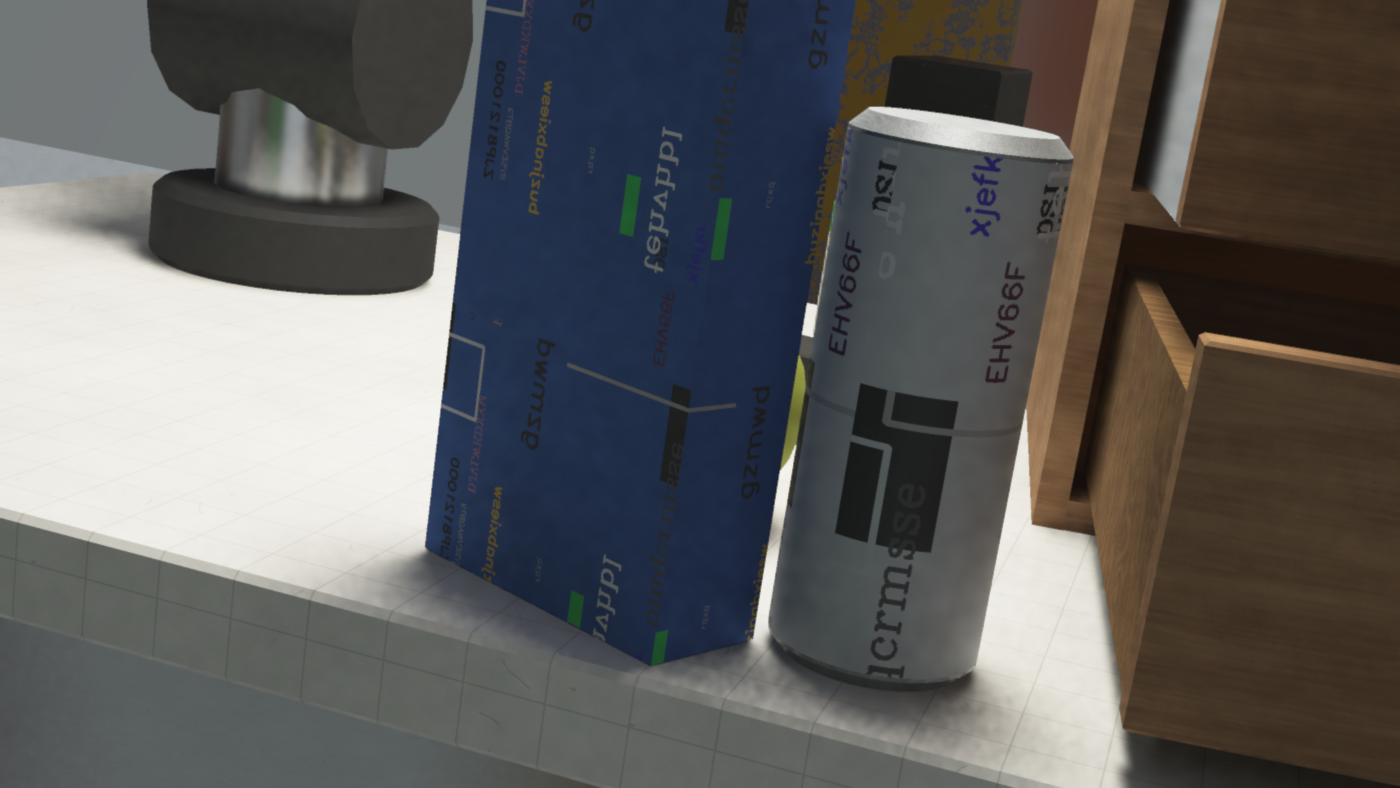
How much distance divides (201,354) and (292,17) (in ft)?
0.586

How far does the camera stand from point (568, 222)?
0.424 m

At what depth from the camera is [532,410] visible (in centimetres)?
43.8

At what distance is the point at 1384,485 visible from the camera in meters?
0.369

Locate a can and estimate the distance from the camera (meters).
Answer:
(916, 395), 0.402 meters

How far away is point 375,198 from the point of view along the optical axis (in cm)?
80.7

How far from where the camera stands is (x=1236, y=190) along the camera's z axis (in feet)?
1.469

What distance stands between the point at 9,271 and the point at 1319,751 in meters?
0.556

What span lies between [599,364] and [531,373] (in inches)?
0.98

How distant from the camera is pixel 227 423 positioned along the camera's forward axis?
560mm

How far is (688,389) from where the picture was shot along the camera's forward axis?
40.0 cm

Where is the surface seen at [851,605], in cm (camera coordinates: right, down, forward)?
(3.6, 5.0, 41.5)

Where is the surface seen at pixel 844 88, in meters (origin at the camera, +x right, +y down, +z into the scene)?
(0.300, -0.635, 3.674)

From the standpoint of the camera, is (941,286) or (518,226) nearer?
(941,286)

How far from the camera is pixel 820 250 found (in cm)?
375.2

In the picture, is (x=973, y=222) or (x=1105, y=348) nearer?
(x=973, y=222)

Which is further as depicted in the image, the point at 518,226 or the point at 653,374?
the point at 518,226

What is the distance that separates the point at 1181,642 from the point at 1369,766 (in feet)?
0.158
